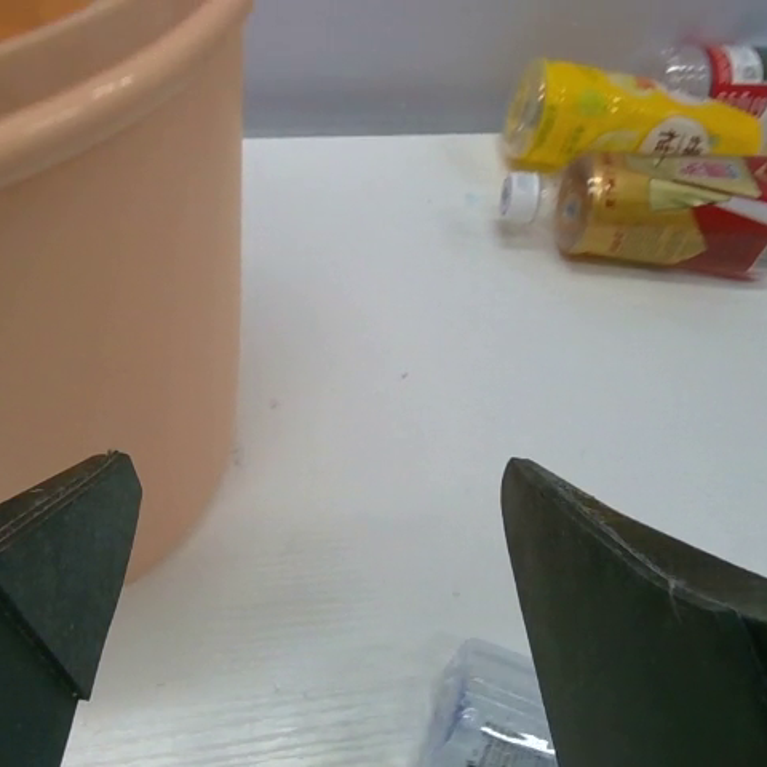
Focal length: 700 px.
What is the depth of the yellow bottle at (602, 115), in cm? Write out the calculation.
Real size ≈ 17.2 cm
Endpoints: (507, 115), (751, 115)
Size in the image = 751 - 507 = 244 px
Depth = focal length * real size / size in the image = 700 * 17.2 / 244 = 49.3 cm
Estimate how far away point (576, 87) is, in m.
0.46
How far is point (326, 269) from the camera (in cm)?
43.5
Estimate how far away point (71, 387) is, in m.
0.18
